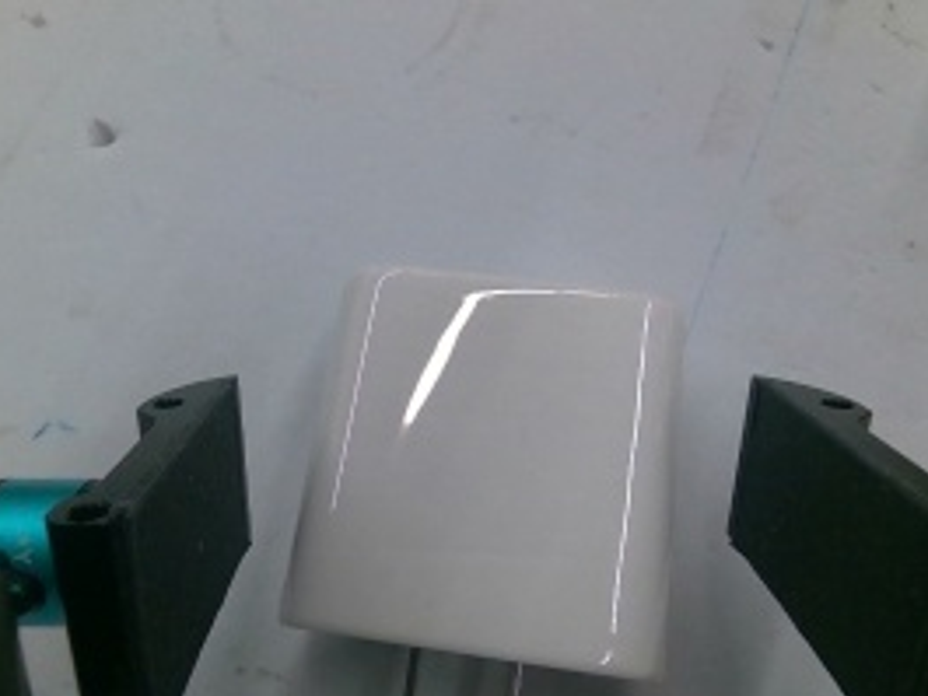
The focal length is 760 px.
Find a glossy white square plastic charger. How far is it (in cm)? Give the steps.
Location: (481, 540)
Endpoints: (469, 652), (519, 281)
Size in pixels = √((519 − 469)² + (652 − 281)²) = 374 px
True size ≈ 4.7 cm
Distance = focal length × true size ÷ size in pixels = 760 × 4.7 ÷ 374 = 9.6 cm
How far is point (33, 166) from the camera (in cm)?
14.2
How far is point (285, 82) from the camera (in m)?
0.145
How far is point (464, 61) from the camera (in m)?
0.144
